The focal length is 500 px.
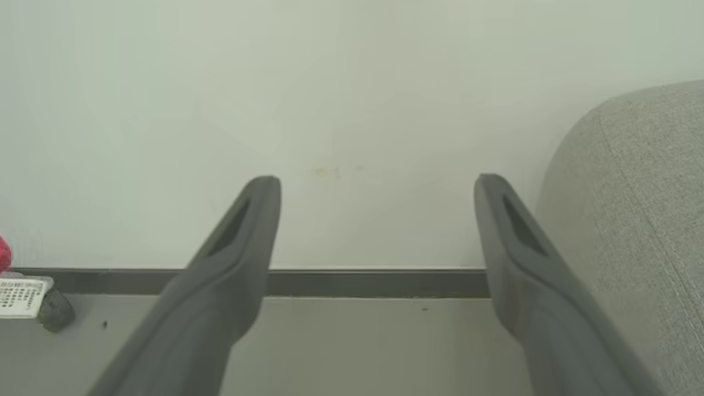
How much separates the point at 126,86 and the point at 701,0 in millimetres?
590

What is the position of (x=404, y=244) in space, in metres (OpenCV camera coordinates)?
(0.069, 0.059, 0.634)

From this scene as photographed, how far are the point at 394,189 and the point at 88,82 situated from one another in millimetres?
373

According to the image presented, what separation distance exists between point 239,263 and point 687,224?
0.845 ft

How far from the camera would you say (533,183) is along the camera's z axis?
0.538 meters

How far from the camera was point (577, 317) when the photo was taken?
0.069 meters

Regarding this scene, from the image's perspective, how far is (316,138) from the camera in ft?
1.844

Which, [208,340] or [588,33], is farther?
[588,33]

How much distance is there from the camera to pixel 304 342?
2.173ft

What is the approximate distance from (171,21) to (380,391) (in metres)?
0.470

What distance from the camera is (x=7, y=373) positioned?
0.708 metres

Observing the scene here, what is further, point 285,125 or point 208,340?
point 285,125

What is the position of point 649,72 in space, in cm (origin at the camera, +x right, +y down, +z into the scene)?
(28.3, -12.0, 43.6)

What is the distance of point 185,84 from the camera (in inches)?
21.86

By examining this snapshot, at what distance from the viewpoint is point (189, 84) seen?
0.554m

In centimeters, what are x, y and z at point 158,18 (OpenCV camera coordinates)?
(-19.8, -18.6, 51.4)

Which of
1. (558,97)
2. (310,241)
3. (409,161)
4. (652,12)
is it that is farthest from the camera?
(310,241)

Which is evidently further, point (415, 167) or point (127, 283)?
point (127, 283)

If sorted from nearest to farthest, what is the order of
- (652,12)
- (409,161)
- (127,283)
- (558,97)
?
(652,12) → (558,97) → (409,161) → (127,283)

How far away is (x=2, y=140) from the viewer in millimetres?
662

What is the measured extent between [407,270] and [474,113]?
0.818ft

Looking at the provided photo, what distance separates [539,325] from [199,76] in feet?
1.751

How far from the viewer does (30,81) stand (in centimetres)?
59.6
